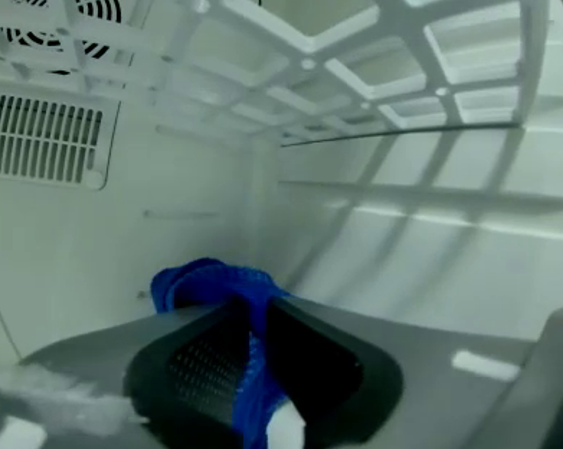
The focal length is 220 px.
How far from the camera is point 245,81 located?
0.225 ft

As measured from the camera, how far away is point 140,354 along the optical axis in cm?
4.8

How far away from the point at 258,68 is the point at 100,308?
22.4 cm

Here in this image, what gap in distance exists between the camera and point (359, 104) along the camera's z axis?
0.078 metres

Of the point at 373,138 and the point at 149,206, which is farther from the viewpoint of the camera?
the point at 149,206

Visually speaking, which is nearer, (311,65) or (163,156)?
(311,65)

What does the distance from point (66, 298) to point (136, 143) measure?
0.117 meters

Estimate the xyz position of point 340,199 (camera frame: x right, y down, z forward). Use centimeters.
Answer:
(3.5, -1.4, 12.9)

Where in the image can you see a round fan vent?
[98,3]

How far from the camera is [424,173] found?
0.094 meters

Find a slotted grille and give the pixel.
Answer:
[39, 137]

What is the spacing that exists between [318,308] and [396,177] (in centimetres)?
7.4

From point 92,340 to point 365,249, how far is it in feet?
0.406

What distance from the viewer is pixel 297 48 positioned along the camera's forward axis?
0.047 m

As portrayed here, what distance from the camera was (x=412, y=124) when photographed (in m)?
0.093

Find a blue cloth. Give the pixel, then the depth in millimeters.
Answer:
(213,287), 105 millimeters

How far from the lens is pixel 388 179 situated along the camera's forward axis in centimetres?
10.7

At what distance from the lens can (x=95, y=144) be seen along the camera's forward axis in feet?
0.330

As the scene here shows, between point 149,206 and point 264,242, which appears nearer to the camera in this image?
point 149,206

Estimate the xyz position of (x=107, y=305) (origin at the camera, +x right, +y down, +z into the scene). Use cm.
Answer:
(-11.9, 6.2, 12.3)
